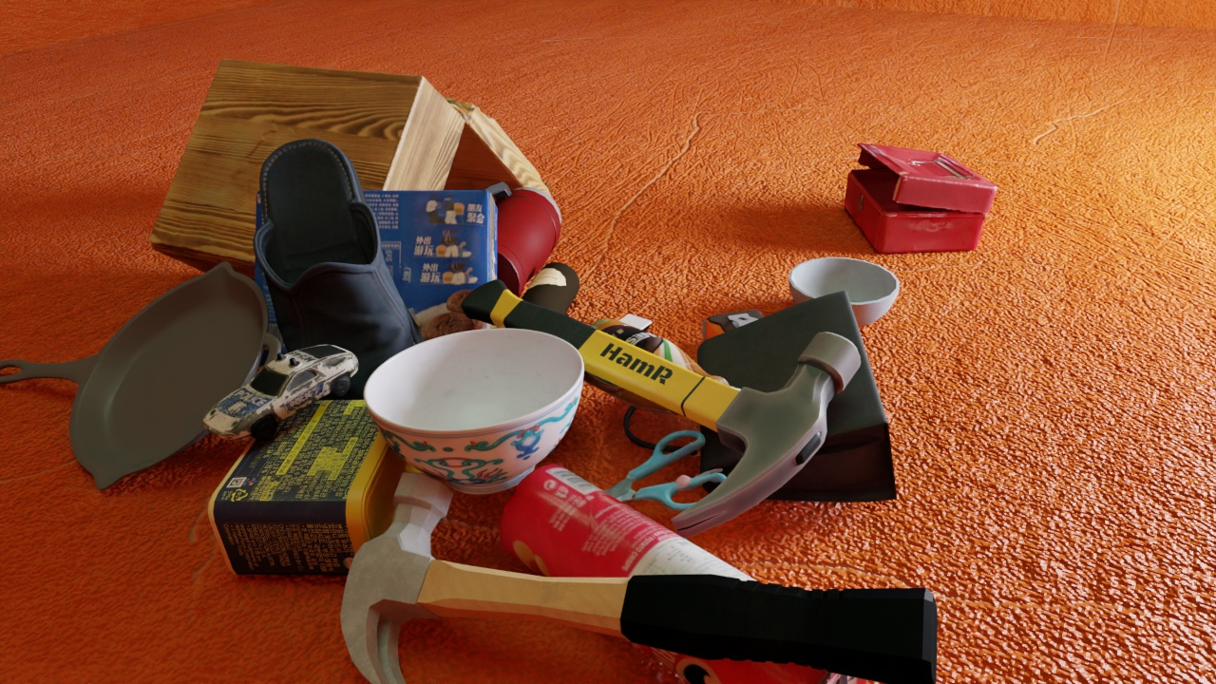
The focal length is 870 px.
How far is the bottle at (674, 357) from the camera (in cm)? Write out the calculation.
Edge pixels: (592, 326), (729, 383)
True span ≈ 11.5 cm
Apparent span = √((729 - 592)² + (383 - 326)²) = 148 px
Depth = focal length · true span / apparent span = 870 · 11.5 / 148 = 67.6 cm
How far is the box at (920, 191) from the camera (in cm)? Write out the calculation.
Edge pixels: (845, 198), (994, 198)
True span ≈ 17.8 cm
Apparent span = 994 - 845 = 149 px
Depth = focal length · true span / apparent span = 870 · 17.8 / 149 = 103.9 cm
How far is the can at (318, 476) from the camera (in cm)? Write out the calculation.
Edge pixels: (208, 505), (393, 505)
True span ≈ 13.0 cm
Apparent span = 393 - 208 = 185 px
Depth = focal length · true span / apparent span = 870 · 13.0 / 185 = 61.1 cm
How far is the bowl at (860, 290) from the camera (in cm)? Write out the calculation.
Edge pixels: (791, 269), (893, 304)
True span ≈ 10.7 cm
Apparent span = √((893 - 791)² + (304 - 269)²) = 108 px
Depth = focal length · true span / apparent span = 870 · 10.7 / 108 = 86.2 cm
